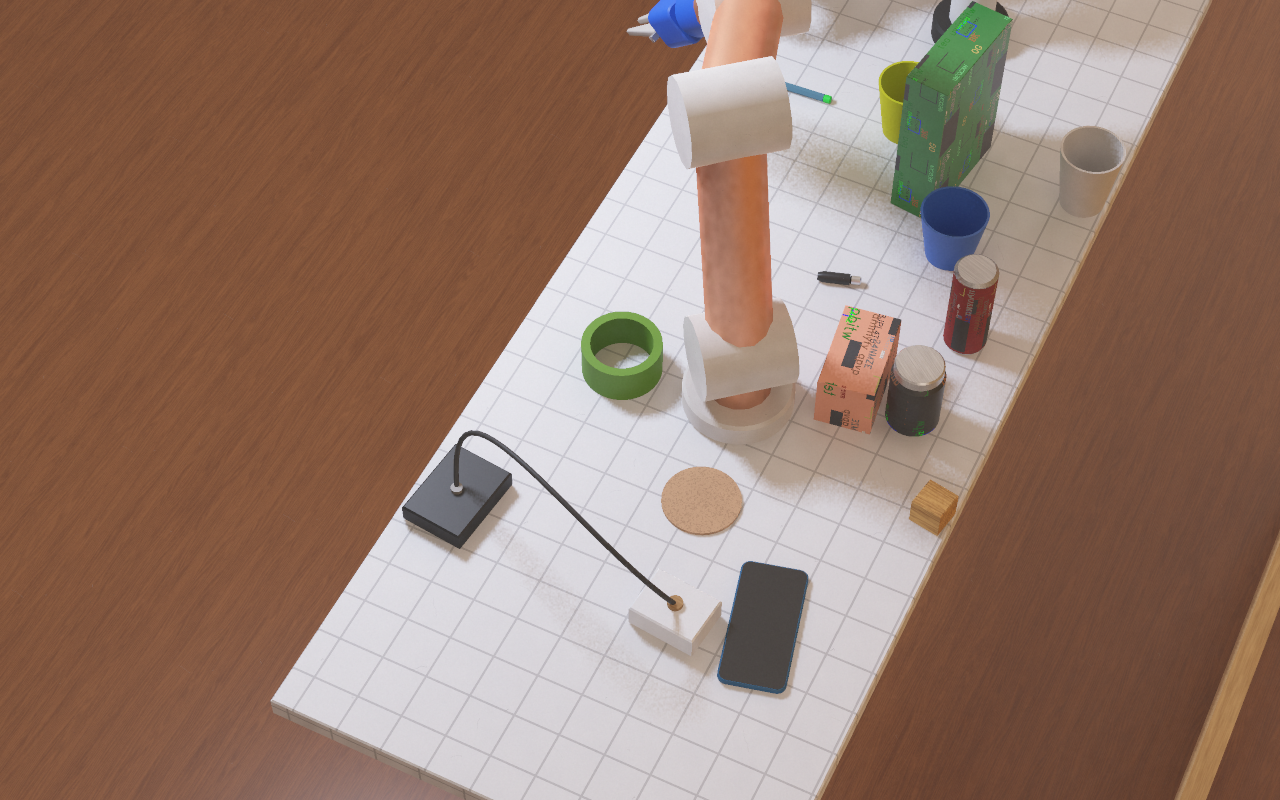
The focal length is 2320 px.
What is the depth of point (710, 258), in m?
2.587
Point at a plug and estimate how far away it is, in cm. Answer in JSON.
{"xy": [838, 278], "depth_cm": 287.8}
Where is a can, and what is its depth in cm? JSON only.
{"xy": [970, 304], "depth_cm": 274.1}
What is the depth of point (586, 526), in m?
2.499
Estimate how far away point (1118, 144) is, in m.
2.906
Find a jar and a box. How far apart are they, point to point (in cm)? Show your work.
Jar: pixel (916, 390), depth ≈ 267.4 cm
Box: pixel (857, 369), depth ≈ 271.4 cm
Gap in the image plane ≈ 6.9 cm
Depth gap = 271.4 - 267.4 = 4.0 cm
Total distance = √(gap in the image plane² + depth gap²) = √(6.9² + 4.0²) = 8.0 cm
